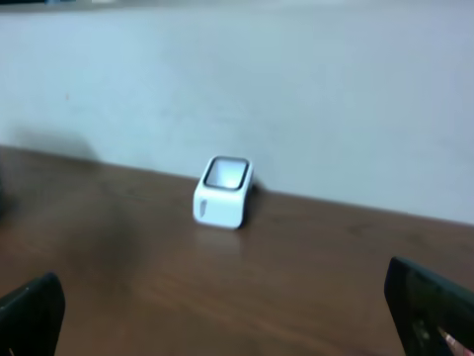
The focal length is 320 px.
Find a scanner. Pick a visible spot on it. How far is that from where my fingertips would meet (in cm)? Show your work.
Where the fingertips would meet: at (214, 294), depth ≈ 9.5 cm
Scanner: at (225, 191), depth ≈ 54.8 cm
Ahead = object depth - fingertip depth = 54.8 - 9.5 = 45.3 cm
Right of the fingertips ≈ 1.8 cm
Down from the fingertips ≈ -1.0 cm
Total distance = √(ahead² + right² + down²) = √(45.3² + 1.8² + (-1.0)²) = 45.3 cm
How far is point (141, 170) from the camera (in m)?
0.79
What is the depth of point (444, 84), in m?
0.50
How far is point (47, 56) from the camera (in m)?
0.78
